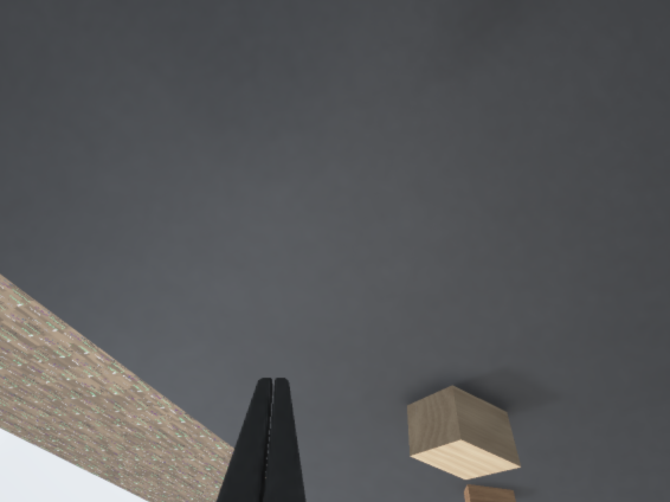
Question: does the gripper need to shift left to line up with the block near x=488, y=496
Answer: no

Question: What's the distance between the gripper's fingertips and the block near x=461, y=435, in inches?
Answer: Close to 7.0 inches.

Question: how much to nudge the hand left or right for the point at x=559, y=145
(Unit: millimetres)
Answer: 112 millimetres to the right, more or less.

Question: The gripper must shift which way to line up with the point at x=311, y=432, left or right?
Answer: Right, judging by the image.

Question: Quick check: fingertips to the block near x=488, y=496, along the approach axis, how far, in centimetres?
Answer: About 13.8 centimetres, forward only.

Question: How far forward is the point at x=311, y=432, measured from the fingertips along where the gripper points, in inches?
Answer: It's 6.1 inches.

